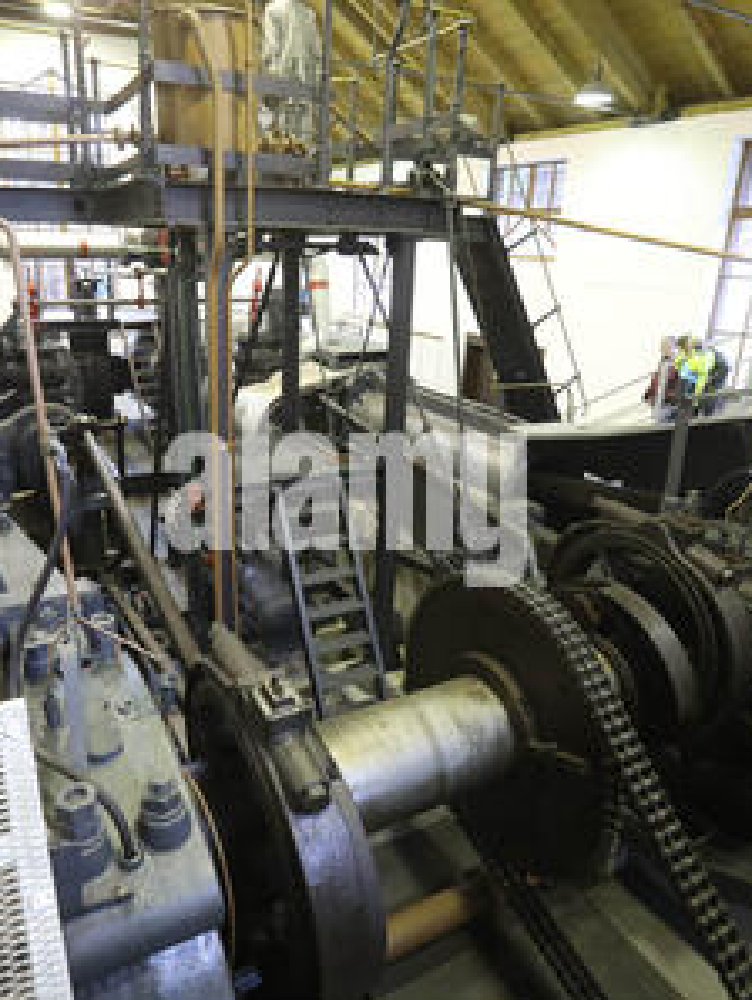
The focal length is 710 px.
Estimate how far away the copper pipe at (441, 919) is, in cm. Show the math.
Edge pixels: (387, 941), (485, 891)
True size ≈ 33.5 cm
Apparent size = √((485 − 387)² + (941 − 891)²) = 110 px
Depth = focal length × true size ÷ apparent size = 710 × 33.5 ÷ 110 = 216.2 cm
